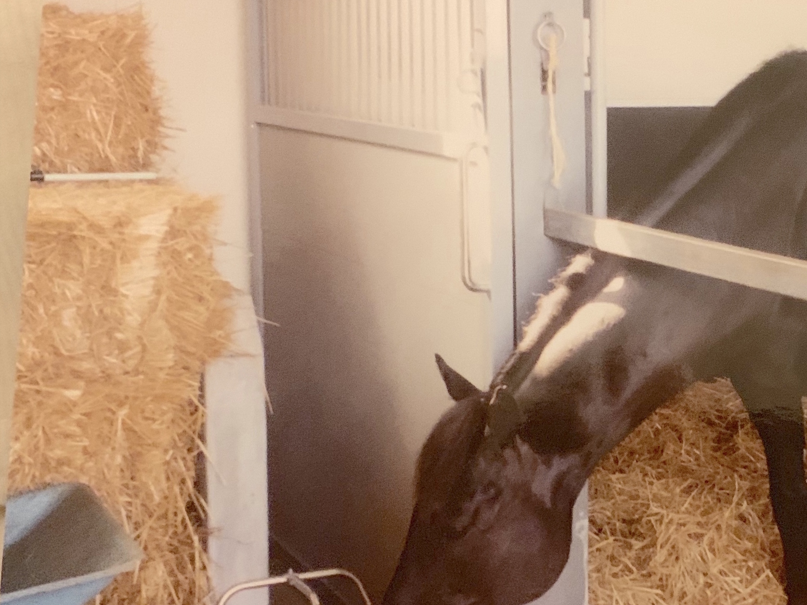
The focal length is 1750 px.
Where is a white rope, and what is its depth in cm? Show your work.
Pixel: (550, 107)
Edges: (550, 30), (557, 186)
Apparent span = sqrt((557 - 550)^2 + (186 - 30)^2) = 156 px
Real span: about 29.9 cm
Depth = focal length * real span / apparent span = 1750 * 29.9 / 156 = 335.4 cm
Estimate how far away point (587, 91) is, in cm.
339.8
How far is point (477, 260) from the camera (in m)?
3.453
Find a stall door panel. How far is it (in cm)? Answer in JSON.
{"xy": [362, 355], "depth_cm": 381.3}
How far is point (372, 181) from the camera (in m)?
3.730
